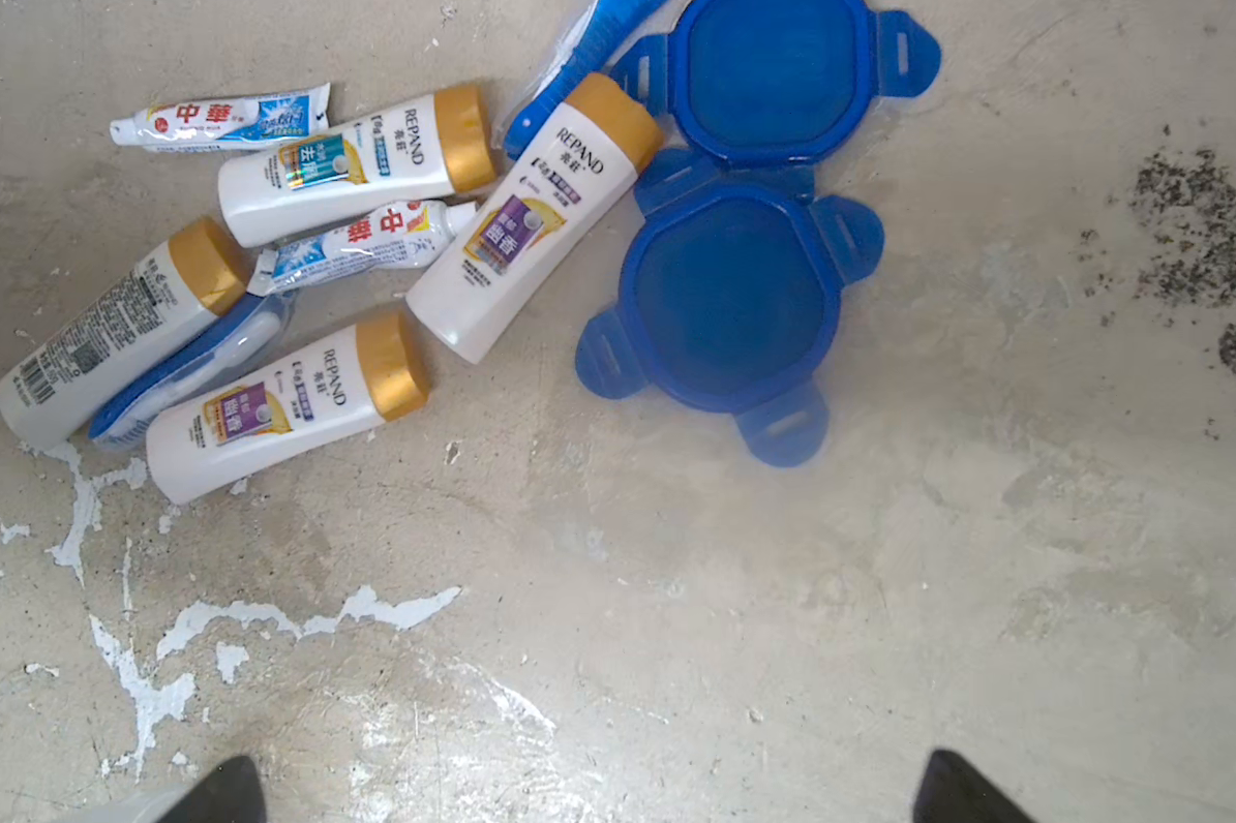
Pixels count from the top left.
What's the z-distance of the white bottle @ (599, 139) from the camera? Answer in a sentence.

The white bottle @ (599, 139) lies at roughly 27.7 centimetres from the camera.

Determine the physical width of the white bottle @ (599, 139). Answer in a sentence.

Side to side, the width of the white bottle @ (599, 139) is about 3.6 centimetres.

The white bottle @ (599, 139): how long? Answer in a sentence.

At its longest, the white bottle @ (599, 139) measures roughly 11.7 centimetres.

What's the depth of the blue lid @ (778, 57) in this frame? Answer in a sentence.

The blue lid @ (778, 57) appears at a camera distance of 28.7 centimetres.

